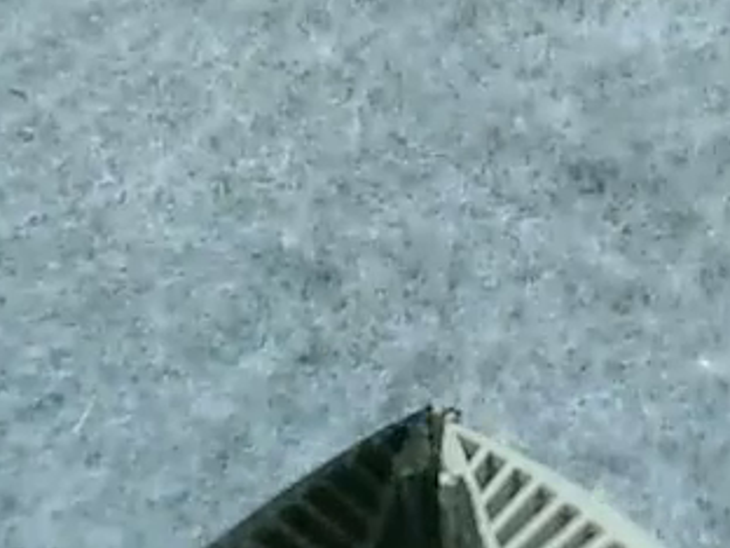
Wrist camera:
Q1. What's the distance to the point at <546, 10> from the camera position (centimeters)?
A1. 14.4 cm

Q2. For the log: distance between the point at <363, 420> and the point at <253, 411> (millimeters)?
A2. 15 mm

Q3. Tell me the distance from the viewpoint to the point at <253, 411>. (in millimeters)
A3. 146 mm

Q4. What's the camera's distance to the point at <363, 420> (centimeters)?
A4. 14.2 cm

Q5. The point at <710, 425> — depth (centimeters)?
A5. 13.1 cm

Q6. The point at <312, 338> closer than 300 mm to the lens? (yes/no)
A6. yes

